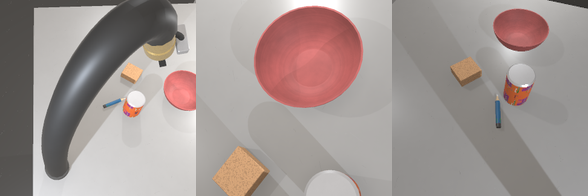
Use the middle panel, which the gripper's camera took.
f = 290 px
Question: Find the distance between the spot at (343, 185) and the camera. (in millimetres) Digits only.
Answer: 378

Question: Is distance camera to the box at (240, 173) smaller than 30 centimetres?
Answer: no

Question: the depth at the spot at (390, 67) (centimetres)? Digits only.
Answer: 52.0

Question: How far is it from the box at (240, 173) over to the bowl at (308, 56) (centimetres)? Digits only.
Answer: 25.2

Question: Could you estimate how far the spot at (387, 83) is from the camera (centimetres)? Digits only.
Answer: 51.3

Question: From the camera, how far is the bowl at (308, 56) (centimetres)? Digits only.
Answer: 55.8

